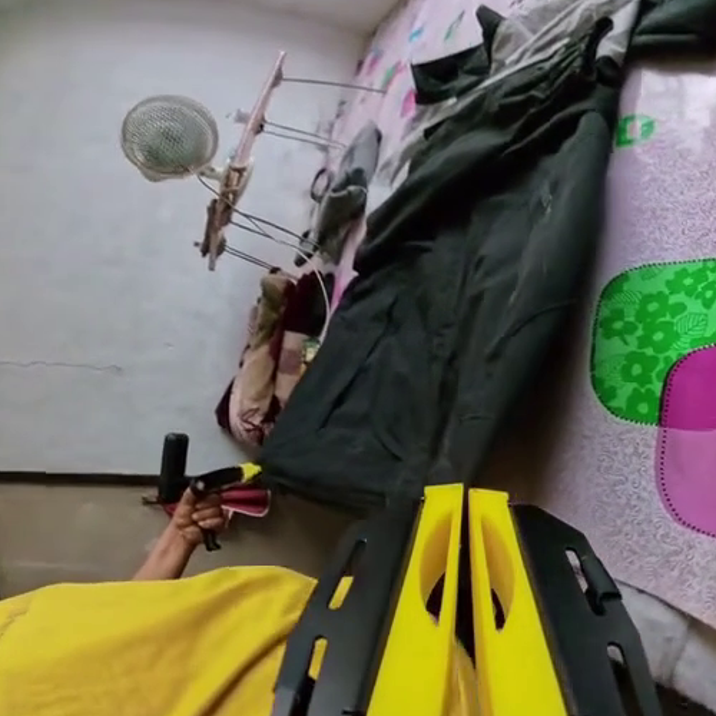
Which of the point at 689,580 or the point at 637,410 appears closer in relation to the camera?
the point at 689,580

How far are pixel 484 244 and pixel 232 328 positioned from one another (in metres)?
1.81

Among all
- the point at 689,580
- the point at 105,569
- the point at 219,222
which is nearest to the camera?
the point at 689,580

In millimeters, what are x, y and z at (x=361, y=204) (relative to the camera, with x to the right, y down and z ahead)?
(-6, -483, 1267)

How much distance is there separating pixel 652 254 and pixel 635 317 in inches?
2.60

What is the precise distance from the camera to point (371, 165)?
1.27 m

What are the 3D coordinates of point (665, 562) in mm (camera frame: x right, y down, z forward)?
(231, 142, 212)

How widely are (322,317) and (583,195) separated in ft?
3.68

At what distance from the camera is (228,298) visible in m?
2.13

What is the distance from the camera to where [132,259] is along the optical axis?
1957mm

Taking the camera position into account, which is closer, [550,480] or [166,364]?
[550,480]

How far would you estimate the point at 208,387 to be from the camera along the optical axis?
207.5 centimetres

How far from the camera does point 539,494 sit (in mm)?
354

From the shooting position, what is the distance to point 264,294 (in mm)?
1535

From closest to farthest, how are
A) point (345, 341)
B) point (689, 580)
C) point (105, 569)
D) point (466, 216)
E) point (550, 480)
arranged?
1. point (689, 580)
2. point (550, 480)
3. point (466, 216)
4. point (345, 341)
5. point (105, 569)

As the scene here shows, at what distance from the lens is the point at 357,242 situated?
1.24 metres

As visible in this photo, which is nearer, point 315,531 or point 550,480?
point 550,480

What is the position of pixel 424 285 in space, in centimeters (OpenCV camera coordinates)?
(10.1, -11.7, 64.4)

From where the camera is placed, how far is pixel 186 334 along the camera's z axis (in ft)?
6.72

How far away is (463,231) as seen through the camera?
59.3 centimetres

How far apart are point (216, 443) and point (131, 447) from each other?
17.84 inches

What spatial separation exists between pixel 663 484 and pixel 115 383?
7.268ft

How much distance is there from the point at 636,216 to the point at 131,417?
7.095ft
